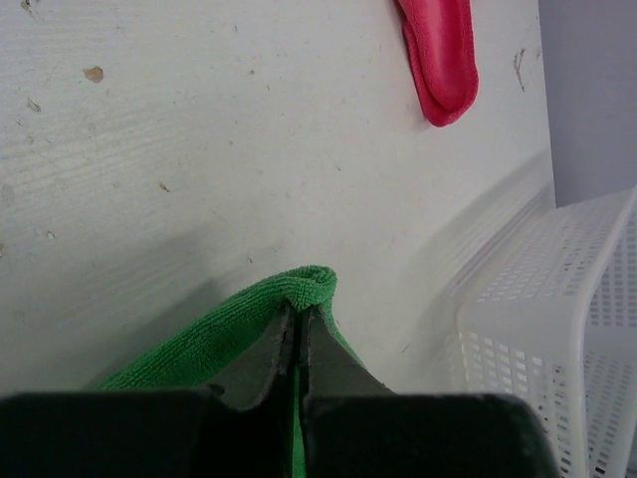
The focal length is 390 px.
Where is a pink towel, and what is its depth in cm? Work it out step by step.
Location: (436, 25)
Endpoints: (410, 64), (474, 57)
Apparent size = √((474 - 410)² + (64 - 57)²) = 64 px
Real size ≈ 4.4 cm
Distance from the camera = focal length × real size / apparent size = 390 × 4.4 / 64 = 26.8 cm
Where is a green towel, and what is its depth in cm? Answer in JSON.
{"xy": [184, 360], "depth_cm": 14.1}
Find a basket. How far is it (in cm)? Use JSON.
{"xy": [547, 329], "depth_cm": 26.8}
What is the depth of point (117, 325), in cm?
15.1
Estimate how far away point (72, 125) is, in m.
0.137
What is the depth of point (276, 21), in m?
0.199
